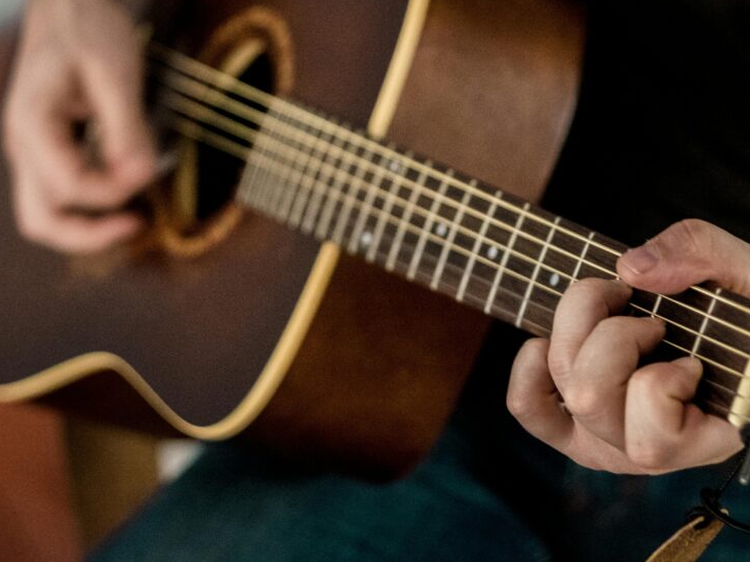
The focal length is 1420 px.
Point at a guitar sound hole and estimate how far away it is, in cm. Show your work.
Location: (207, 133)
Endpoints: (176, 253), (266, 9)
Apparent size = √((266 - 176)² + (253 - 9)²) = 260 px
Actual size ≈ 13.6 cm
Depth = focal length · actual size / apparent size = 1420 · 13.6 / 260 = 74.3 cm
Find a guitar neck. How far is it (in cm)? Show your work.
Location: (468, 237)
Endpoints: (252, 153), (749, 354)
Apparent size = √((749 - 252)² + (354 - 153)²) = 536 px
Actual size ≈ 20.3 cm
Depth = focal length · actual size / apparent size = 1420 · 20.3 / 536 = 53.8 cm
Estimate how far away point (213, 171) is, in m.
0.756
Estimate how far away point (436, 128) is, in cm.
63.8
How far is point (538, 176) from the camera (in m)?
0.630
